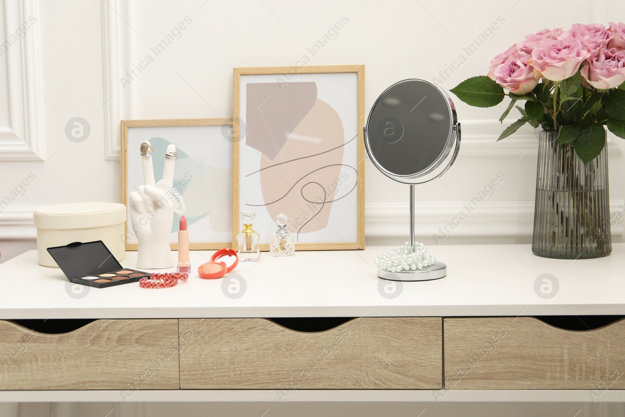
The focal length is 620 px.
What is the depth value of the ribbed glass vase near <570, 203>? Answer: Roughly 101.6 centimetres.
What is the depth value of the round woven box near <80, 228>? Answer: Roughly 100.2 centimetres.
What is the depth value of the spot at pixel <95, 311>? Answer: Roughly 80.9 centimetres.
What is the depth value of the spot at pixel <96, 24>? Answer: Roughly 116.3 centimetres.
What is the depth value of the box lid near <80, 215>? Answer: Roughly 100.0 centimetres.
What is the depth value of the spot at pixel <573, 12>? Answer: Roughly 114.0 centimetres.
